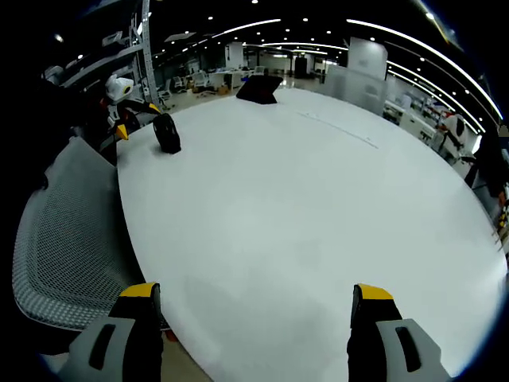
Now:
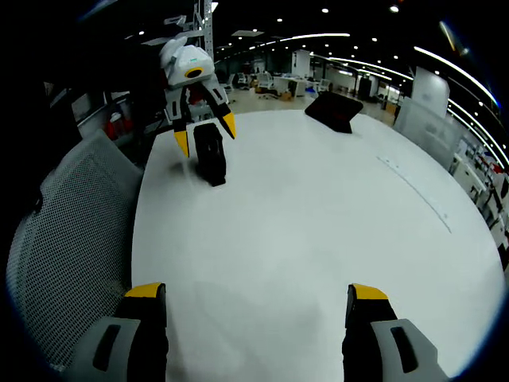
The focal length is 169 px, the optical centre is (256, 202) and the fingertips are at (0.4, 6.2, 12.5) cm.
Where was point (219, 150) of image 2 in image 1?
[173, 129]
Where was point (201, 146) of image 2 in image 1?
[160, 128]
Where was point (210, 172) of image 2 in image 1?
[168, 145]
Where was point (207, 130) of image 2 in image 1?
[162, 118]
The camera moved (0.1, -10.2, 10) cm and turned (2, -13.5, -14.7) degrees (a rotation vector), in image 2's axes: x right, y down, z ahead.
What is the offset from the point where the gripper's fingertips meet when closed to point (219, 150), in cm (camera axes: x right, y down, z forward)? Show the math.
Match in image 1: (173, 129)
Lens distortion: too large to triangulate
Depth ≈ 26.2 cm
Right of the camera ≈ -6.1 cm
Down from the camera ≈ -8.6 cm
Offset = (right, down, depth) − fingertips = (-6.1, -8.6, 26.2) − (0.4, 6.2, 12.5) = (-6.5, -14.8, 13.7) cm
If I closed now, would that point be between the fingertips? no
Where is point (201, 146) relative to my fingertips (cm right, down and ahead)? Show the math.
Match in image 1: (160, 128)
Lens distortion: too large to triangulate
Depth ≈ 25.6 cm
Right of the camera ≈ -9.0 cm
Down from the camera ≈ -9.3 cm
Offset = (right, down, depth) − fingertips = (-9.0, -9.3, 25.6) − (0.4, 6.2, 12.5) = (-9.4, -15.5, 13.1) cm
If I closed now, would that point be between the fingertips? no
